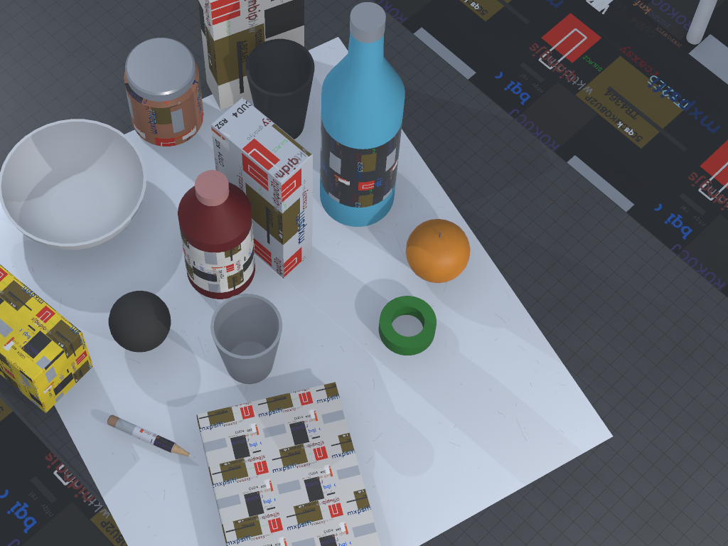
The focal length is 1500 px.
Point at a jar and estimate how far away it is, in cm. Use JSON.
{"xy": [163, 92], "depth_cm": 145.9}
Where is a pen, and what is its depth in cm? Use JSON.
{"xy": [146, 436], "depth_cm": 139.3}
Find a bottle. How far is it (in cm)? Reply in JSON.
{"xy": [361, 125], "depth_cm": 134.3}
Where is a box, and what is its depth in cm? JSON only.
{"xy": [268, 183], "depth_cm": 133.4}
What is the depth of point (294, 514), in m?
1.355
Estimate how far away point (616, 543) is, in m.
1.373
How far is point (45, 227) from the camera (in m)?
1.489
